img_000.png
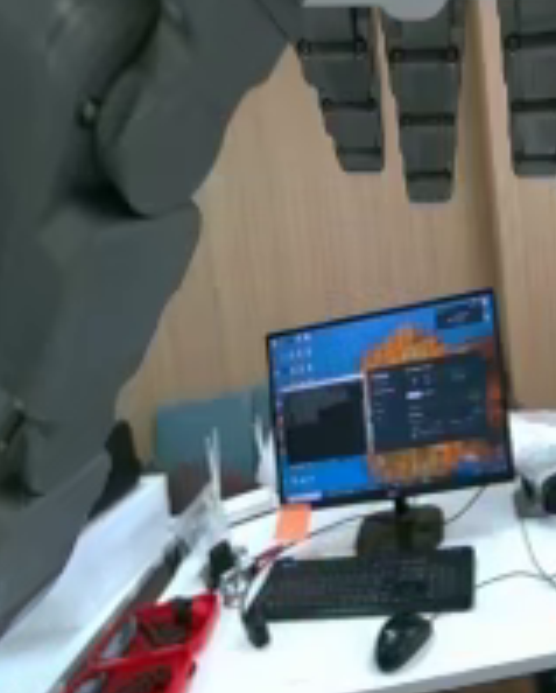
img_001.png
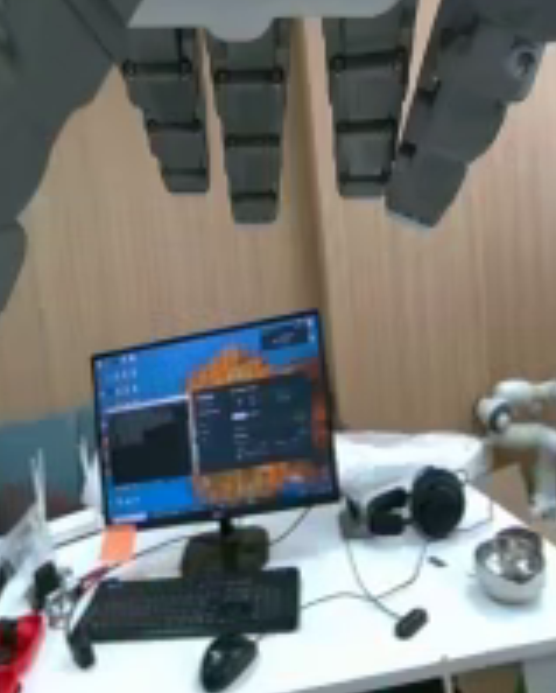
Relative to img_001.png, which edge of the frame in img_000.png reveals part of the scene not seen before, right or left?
left
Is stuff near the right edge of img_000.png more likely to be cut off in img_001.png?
no
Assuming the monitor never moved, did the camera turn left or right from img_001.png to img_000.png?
left
